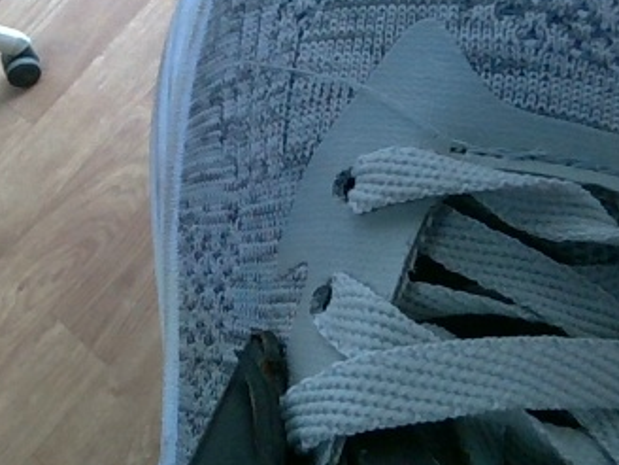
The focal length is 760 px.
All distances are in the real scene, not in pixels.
Measure the point at (582, 78) to the point at (33, 116), straight line. Answer in a sentence.
The straight-line distance between the point at (582, 78) and the point at (33, 116) is 914 mm.
i need the depth for the point at (582, 78)
Answer in a sentence.
Measured from the camera, the point at (582, 78) is 97 mm away.
Estimate the true distance between the point at (272, 174) and the point at (125, 401). Answer in a sentence.
The actual distance between the point at (272, 174) and the point at (125, 401) is close to 699 mm.
camera-to-point at (125, 401) minus camera-to-point at (334, 341)? Answer in a sentence.
The point at (125, 401) is farther from the camera than the point at (334, 341) by 673 mm.
How far from the camera would you say the point at (395, 86) is? Answer in a sentence.
Along the camera's viewing axis, the point at (395, 86) is 99 mm out.
